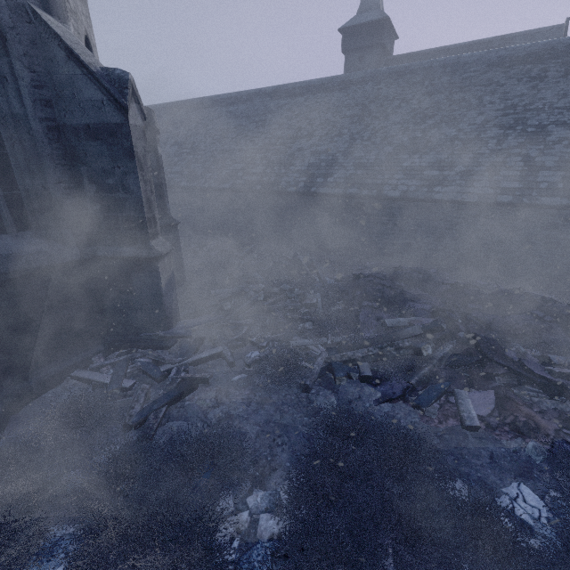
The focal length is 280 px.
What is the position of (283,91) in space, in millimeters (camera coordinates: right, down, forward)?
(-88, -12808, 18844)

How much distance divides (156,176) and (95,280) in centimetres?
382

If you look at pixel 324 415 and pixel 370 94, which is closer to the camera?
pixel 324 415

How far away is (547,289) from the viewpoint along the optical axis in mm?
9523

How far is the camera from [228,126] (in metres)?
19.3

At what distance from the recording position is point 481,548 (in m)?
2.92

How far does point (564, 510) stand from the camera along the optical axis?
11.4 ft

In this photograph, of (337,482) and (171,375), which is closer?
(337,482)

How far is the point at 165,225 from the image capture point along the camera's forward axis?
860 centimetres

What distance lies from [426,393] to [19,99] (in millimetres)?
8351

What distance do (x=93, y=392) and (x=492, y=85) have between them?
18.1 meters

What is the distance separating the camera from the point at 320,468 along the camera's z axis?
3752mm

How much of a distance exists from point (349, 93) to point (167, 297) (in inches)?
634

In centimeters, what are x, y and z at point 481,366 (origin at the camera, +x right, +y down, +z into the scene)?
(390, 162, 566)

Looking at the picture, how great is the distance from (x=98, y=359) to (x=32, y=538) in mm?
3443

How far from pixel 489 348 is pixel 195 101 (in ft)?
85.2

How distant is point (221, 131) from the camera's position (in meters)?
19.3

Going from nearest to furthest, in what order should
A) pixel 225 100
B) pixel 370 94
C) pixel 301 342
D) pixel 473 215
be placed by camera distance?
pixel 301 342 → pixel 473 215 → pixel 370 94 → pixel 225 100

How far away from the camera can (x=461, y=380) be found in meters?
5.45

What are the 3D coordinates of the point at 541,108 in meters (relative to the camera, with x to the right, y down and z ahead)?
(9.91, -6.82, 10.99)

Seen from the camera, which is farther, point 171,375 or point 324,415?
point 171,375

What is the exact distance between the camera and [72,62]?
15.1ft

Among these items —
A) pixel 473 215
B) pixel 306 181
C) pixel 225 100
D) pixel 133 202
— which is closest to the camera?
pixel 133 202
